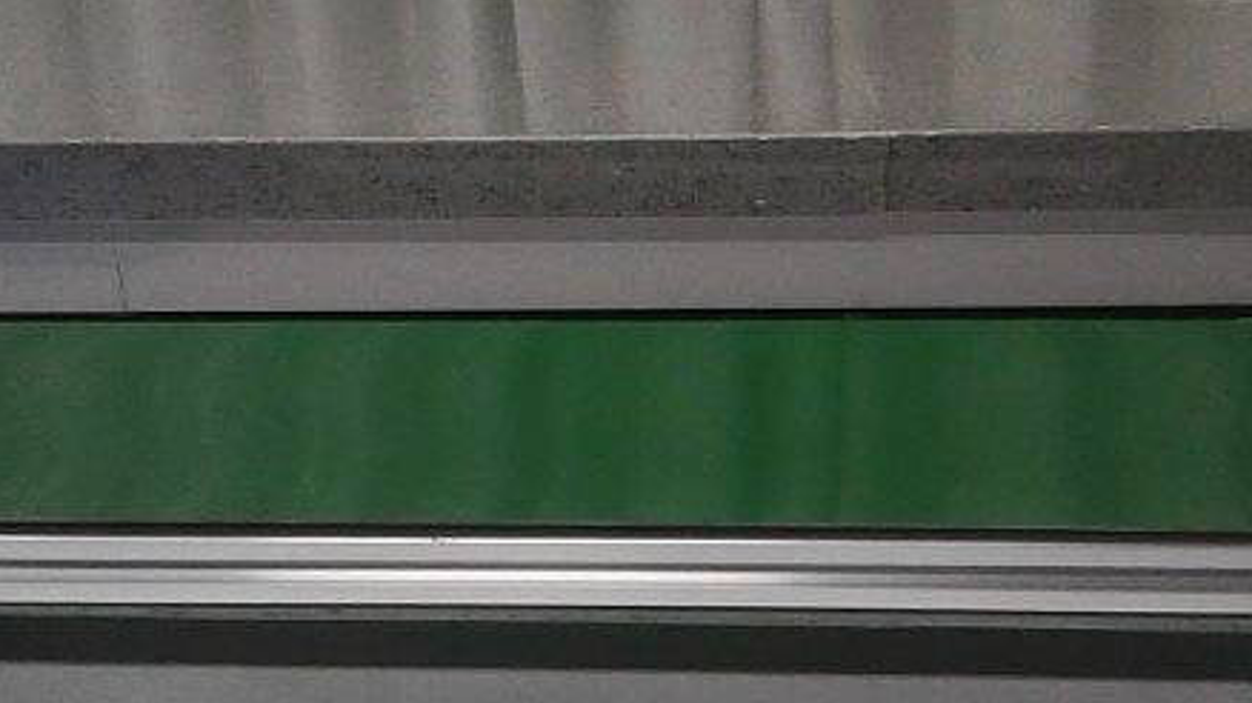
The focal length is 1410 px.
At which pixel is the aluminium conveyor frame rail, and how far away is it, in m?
(878, 575), 0.360 m
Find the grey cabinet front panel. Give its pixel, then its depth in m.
(953, 264), 0.679 m
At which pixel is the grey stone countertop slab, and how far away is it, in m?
(327, 95), 1.290 m
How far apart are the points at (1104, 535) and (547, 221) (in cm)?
39.1
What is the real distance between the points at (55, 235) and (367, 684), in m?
0.40
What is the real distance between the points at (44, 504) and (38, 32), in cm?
109.4
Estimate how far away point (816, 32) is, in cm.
123.2
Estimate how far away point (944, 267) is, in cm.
67.9
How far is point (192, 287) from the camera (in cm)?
69.9
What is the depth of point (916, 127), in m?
0.64
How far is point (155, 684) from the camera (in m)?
0.42
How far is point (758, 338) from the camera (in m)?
0.47
